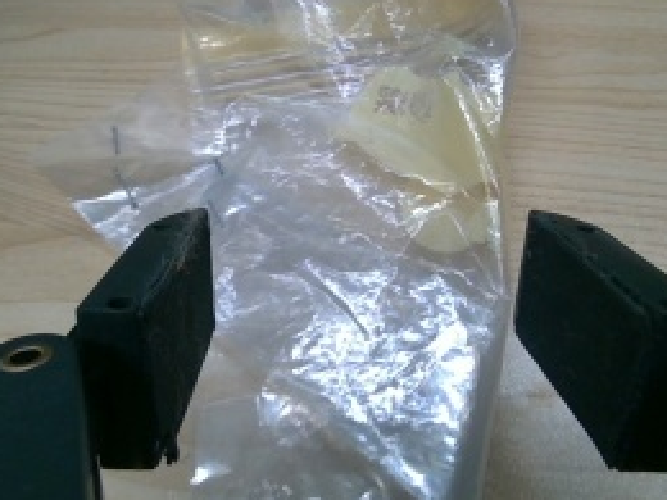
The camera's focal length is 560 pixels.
Going by depth from the camera, is the spot at pixel (555, 57) the nearer one relative to the spot at pixel (509, 498)? Write 1 for yes and 0 for no.
Answer: 0
Going by depth from the camera, is the spot at pixel (321, 396) the nearer one relative to the spot at pixel (604, 273)? Write 1 for yes and 0 for no.
Answer: 0
Going by depth from the camera, is the spot at pixel (314, 401) the nearer one relative to the spot at pixel (665, 285)? Write 1 for yes and 0 for no.
Answer: 0
Give me the range from the camera to the spot at pixel (586, 396). No need to be exact.
Answer: 8 cm, roughly.
